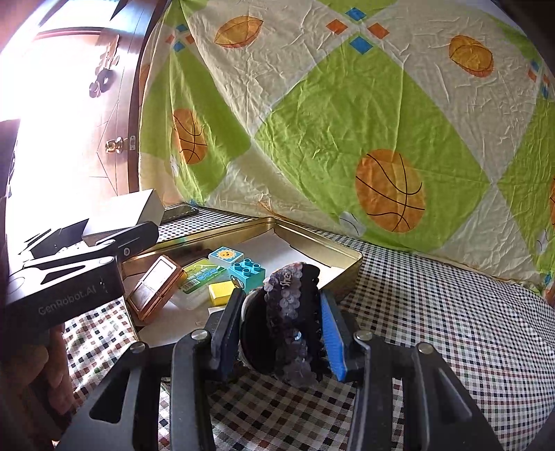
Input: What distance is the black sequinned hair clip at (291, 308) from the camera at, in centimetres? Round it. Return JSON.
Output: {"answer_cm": 10}
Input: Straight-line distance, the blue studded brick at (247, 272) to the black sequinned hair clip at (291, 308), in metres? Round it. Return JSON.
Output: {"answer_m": 0.13}
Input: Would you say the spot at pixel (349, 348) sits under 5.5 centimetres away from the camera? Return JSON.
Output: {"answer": false}
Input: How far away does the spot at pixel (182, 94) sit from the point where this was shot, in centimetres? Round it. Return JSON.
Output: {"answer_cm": 45}
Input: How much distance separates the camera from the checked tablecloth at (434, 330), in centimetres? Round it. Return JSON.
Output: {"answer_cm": 21}
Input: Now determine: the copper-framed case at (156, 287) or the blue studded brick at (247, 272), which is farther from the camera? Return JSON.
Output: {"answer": "blue studded brick"}
